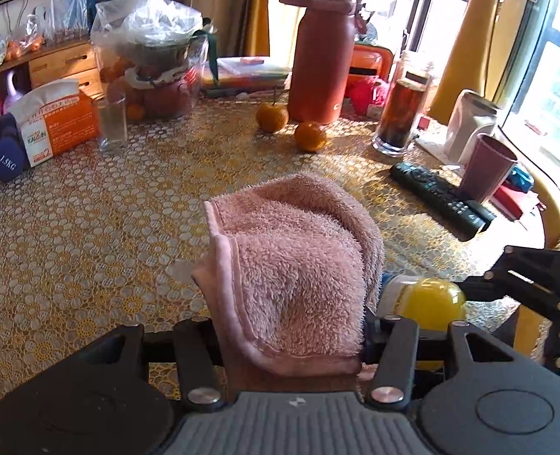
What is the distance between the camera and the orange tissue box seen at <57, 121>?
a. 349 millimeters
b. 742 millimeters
a.
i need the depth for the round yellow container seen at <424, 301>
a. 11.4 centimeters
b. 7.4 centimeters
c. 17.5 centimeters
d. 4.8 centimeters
c.
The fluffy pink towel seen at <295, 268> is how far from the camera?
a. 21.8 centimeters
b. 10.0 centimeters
b.
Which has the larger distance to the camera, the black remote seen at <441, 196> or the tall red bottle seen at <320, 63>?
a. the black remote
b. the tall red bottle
b.
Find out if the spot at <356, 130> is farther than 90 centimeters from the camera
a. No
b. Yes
a.
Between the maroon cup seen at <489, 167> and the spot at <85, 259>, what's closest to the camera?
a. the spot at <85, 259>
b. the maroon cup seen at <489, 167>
a.
